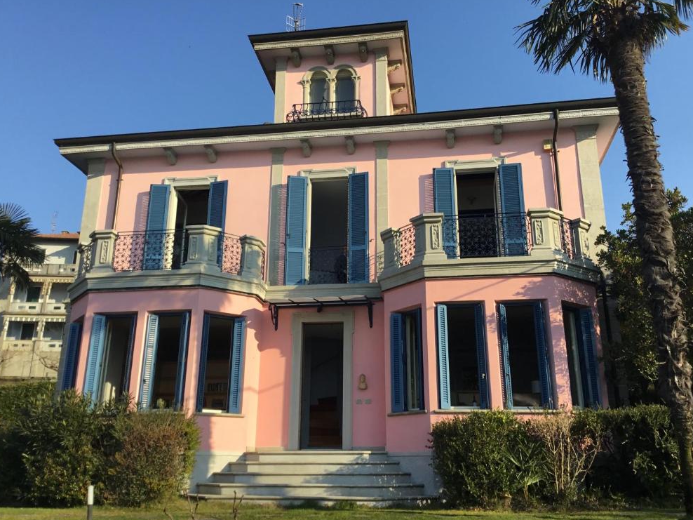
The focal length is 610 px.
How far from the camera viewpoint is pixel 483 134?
577 inches

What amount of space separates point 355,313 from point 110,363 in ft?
18.8

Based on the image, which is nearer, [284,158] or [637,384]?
[637,384]

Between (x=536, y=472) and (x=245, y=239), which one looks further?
(x=245, y=239)

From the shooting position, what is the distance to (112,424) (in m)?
10.6

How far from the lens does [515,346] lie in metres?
15.4

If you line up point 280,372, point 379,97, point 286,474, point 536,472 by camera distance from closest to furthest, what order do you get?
point 536,472
point 286,474
point 280,372
point 379,97

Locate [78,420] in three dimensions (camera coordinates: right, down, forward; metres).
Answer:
(-4.59, 2.74, 10.53)

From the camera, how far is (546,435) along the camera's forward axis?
9794mm

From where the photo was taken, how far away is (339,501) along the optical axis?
10354 millimetres

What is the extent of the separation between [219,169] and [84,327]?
5.06m

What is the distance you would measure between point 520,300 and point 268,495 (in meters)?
5.87

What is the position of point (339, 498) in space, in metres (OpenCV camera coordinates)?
(-0.12, 4.05, 10.38)

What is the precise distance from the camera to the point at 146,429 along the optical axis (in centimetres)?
1029

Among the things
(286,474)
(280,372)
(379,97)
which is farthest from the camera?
(379,97)

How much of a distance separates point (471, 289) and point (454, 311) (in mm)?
1550

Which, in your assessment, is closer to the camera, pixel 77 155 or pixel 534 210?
pixel 534 210

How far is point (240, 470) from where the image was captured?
38.7ft

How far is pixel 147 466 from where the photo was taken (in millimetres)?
10056

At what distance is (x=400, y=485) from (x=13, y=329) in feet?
142

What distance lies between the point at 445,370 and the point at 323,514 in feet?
12.2

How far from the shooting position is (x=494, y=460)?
9565 millimetres

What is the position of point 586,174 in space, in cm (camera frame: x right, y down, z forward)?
(545, -195, 1387)
